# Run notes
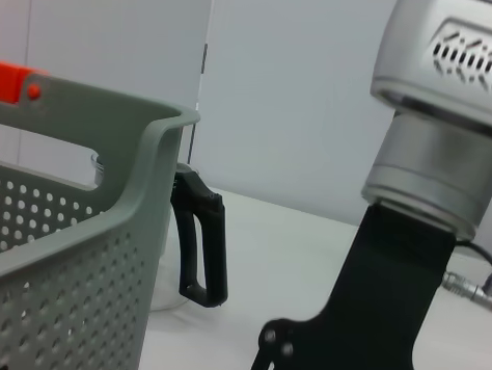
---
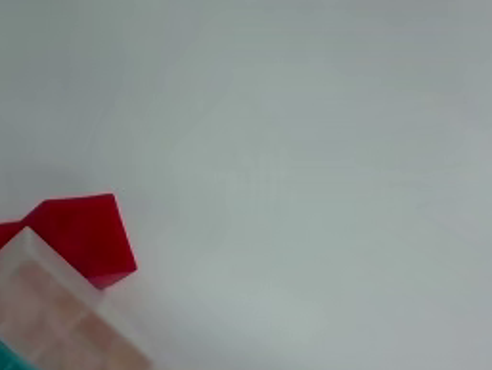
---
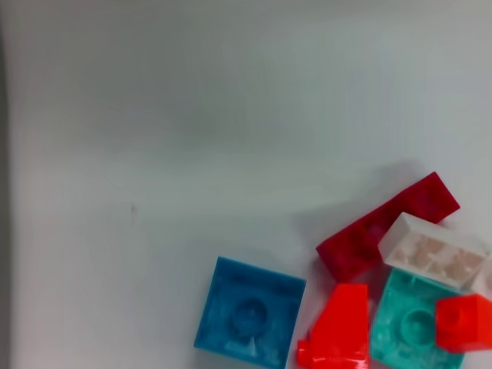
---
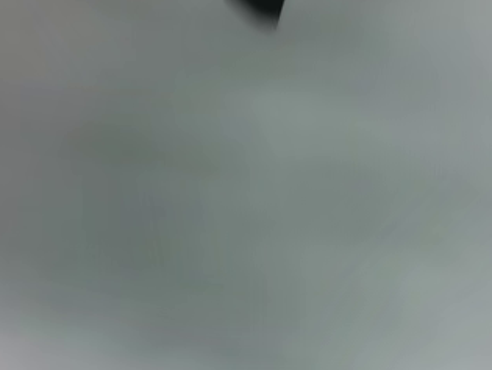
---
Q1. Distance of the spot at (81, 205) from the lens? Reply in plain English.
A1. Somewhere near 31.1 cm.

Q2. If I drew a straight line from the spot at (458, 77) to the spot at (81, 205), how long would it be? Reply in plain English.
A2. 14.2 cm or so.

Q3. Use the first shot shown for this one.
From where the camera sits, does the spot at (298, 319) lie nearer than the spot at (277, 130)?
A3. yes

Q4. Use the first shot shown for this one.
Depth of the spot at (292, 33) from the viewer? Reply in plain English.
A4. About 85.7 cm.

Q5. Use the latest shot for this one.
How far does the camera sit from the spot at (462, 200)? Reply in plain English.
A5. That's 32.0 cm.

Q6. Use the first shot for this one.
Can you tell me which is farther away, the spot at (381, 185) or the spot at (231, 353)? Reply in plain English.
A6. The spot at (231, 353) is farther.

